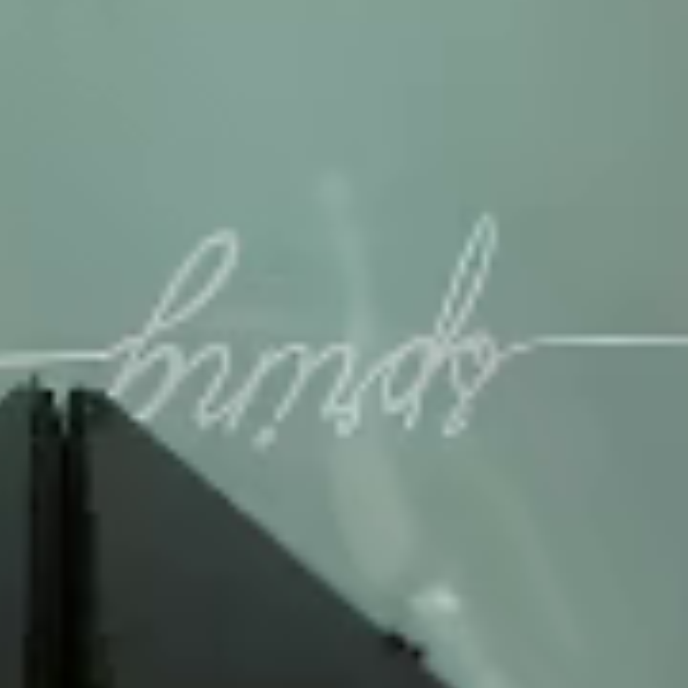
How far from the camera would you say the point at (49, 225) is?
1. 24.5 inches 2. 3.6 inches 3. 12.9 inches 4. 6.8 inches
3. 12.9 inches
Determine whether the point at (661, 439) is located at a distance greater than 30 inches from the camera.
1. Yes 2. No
2. No
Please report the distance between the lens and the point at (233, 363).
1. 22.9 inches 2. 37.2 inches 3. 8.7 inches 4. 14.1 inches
4. 14.1 inches
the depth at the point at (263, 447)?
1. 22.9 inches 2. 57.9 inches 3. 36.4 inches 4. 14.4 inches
4. 14.4 inches
